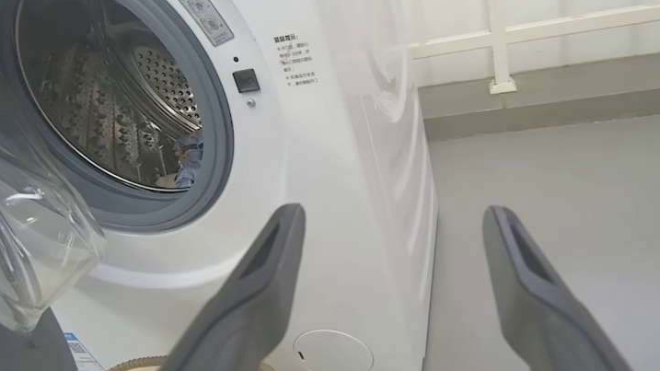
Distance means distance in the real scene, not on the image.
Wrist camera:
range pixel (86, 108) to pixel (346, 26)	563 mm.
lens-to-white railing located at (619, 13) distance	1110 mm.
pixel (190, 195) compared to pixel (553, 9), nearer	Pixel (190, 195).
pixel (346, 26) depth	445 mm.
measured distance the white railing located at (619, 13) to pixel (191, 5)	1160 mm.
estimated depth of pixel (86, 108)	812 mm.
